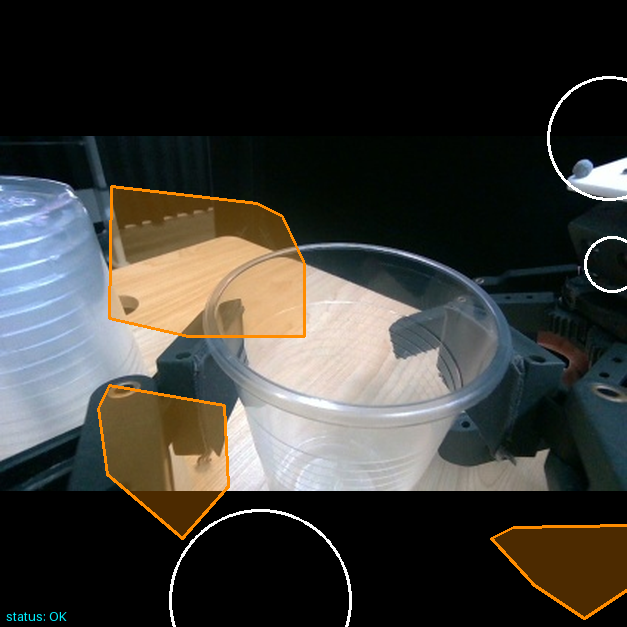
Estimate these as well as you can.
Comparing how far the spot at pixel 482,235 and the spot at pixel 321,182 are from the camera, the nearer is the spot at pixel 482,235.
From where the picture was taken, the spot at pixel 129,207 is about 1977 mm away.
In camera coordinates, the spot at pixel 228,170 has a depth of 1417 mm.
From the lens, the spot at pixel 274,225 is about 1364 mm away.
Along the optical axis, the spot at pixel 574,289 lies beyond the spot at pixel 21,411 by 66 mm.
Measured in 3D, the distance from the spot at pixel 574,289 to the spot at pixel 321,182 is 1044 mm.
